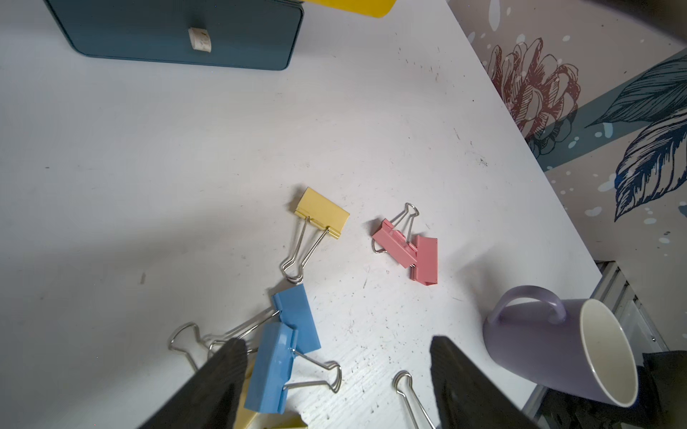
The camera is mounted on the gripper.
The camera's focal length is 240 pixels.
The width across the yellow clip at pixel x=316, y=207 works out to 2.7 centimeters.
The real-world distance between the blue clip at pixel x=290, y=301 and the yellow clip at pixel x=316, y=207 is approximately 8.4 centimeters.
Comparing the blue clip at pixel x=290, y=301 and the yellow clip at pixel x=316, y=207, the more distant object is the yellow clip.
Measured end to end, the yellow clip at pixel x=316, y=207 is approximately 5.0 centimeters.
